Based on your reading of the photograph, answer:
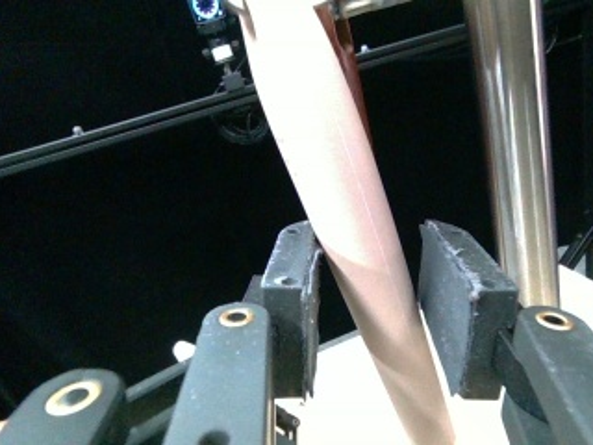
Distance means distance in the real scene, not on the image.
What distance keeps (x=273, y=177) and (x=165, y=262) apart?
14.70 inches

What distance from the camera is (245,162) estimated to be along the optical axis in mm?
1072

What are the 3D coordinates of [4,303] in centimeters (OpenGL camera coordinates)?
(-74.5, -20.7, -109.5)

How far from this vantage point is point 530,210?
11.3cm

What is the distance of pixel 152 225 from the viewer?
1089 mm

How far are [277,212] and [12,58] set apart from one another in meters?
0.677

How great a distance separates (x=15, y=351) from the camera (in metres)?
1.145

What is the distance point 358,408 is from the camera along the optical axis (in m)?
0.466

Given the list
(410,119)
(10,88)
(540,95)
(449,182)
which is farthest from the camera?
(449,182)

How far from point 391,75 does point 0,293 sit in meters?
1.156

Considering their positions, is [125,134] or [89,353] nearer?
[125,134]

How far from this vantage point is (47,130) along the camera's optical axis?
3.159 feet

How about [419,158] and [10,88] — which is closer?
[10,88]

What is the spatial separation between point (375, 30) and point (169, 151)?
59.8 centimetres

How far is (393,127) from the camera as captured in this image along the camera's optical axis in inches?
43.64

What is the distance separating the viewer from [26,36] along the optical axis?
35.49 inches

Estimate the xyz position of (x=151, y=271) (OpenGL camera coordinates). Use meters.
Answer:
(-0.392, -0.134, -1.131)

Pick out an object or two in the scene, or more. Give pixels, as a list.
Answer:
- pale spoon handle (328, 167)
